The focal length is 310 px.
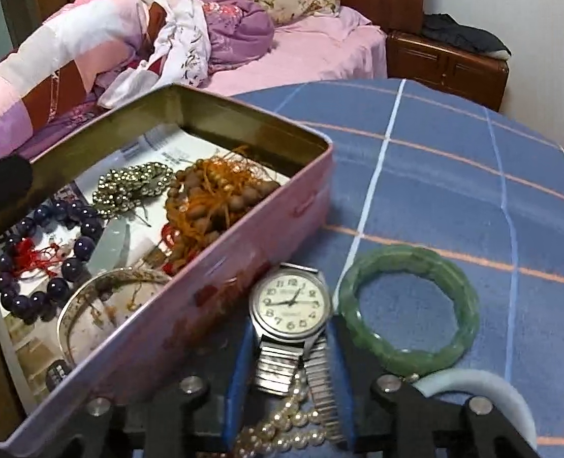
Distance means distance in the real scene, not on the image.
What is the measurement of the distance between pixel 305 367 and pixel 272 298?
0.031 meters

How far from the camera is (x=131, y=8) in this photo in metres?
0.600

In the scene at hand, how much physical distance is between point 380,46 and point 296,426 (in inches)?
51.37

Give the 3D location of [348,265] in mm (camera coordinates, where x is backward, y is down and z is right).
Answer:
(-151, 18, 33)

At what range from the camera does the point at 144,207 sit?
0.590ft

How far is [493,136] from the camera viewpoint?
21.8 cm

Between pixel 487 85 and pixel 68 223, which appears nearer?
pixel 68 223

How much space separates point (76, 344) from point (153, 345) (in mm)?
63

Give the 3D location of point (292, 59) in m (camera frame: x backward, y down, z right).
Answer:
(-0.837, -0.509, 0.030)

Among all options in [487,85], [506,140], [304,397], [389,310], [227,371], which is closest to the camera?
[227,371]

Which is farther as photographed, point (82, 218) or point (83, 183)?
point (83, 183)

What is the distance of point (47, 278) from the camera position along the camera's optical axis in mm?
144

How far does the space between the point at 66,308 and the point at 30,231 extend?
0.068m

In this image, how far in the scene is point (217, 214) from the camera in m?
0.124

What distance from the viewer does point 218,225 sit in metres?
0.125

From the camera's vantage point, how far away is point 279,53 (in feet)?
2.897

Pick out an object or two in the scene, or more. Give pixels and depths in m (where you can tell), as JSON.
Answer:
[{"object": "pale bangle", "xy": [487, 388]}, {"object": "round table", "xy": [523, 185], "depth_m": 0.178}, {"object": "silver wristwatch", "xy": [291, 301], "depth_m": 0.123}, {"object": "pink tin box", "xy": [213, 306], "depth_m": 0.118}, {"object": "pearl string", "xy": [274, 428]}, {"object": "green jade bangle", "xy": [408, 306]}]

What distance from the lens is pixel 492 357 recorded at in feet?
0.356
